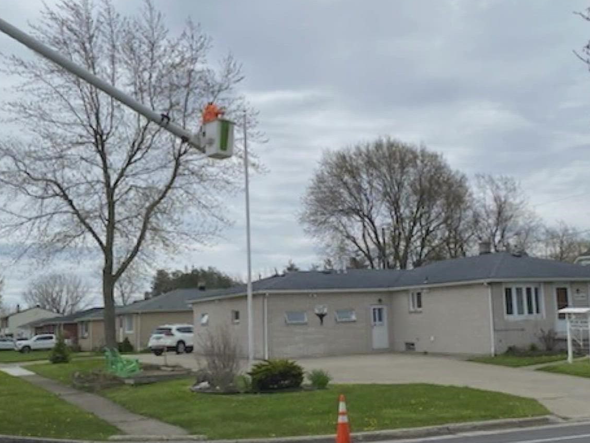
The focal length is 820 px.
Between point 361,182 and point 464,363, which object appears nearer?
point 464,363

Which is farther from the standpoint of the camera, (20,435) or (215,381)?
(215,381)

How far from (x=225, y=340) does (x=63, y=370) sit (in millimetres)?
13688

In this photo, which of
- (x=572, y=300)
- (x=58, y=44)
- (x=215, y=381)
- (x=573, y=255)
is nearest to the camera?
(x=215, y=381)

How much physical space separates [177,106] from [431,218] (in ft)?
110

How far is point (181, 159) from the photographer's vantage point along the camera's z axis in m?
30.5

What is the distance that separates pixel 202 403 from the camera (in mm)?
18347

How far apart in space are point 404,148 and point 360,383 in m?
39.4

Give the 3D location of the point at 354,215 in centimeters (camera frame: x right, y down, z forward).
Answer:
(436, -44, 6022)

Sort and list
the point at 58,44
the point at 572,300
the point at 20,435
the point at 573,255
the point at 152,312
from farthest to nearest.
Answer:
the point at 573,255
the point at 152,312
the point at 572,300
the point at 58,44
the point at 20,435

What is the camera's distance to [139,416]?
17662 mm

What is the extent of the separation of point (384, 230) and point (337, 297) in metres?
24.4

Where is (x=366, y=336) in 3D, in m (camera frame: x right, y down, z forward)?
(3.24, 5.15, 36.97)

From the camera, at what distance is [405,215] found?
2346 inches

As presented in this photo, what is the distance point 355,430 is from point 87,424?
5.54 m

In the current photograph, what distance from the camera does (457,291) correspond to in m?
33.9

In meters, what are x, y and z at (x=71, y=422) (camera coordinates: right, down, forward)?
(-4.49, 4.05, 16.73)

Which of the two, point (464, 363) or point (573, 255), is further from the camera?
point (573, 255)

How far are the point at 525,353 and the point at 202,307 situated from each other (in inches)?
693

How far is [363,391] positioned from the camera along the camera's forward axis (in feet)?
63.1

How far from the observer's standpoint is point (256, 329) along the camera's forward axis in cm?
3526

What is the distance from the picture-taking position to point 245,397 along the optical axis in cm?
1896

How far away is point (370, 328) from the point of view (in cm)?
3709
